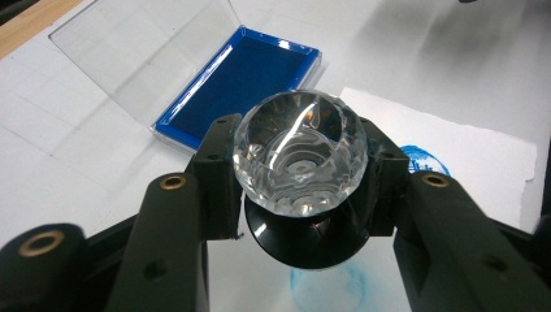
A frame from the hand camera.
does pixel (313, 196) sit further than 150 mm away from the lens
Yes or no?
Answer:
no
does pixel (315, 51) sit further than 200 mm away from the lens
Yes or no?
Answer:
yes
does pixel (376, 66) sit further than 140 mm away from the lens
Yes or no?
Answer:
yes
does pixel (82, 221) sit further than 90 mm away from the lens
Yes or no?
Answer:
yes
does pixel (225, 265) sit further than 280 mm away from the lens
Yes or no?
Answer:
no
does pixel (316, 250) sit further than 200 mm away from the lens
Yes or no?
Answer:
no
